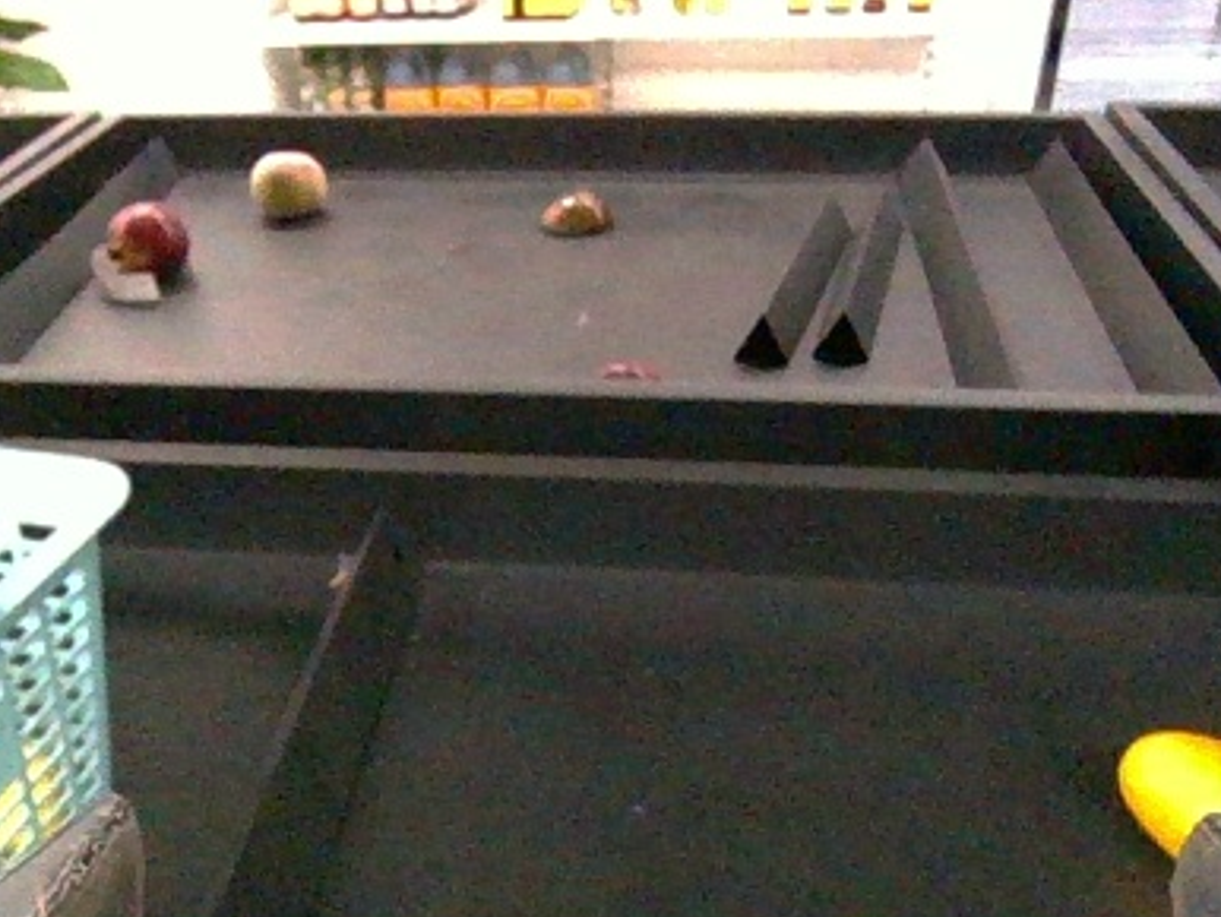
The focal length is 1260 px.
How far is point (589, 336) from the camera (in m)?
1.144
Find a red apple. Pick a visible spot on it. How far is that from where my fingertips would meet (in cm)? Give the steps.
Where the fingertips would meet: pixel (653, 851), depth ≈ 10.0 cm
Red apple: pixel (150, 238), depth ≈ 126.6 cm
Ahead = object depth - fingertip depth = 126.6 - 10.0 = 116.6 cm
Right of the fingertips ≈ -41.6 cm
Down from the fingertips ≈ -35.5 cm
Straight-line distance = √(ahead² + right² + down²) = √(116.6² + (-41.6)² + (-35.5)²) = 128.8 cm
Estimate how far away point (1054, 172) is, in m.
1.425
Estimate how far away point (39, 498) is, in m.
0.526
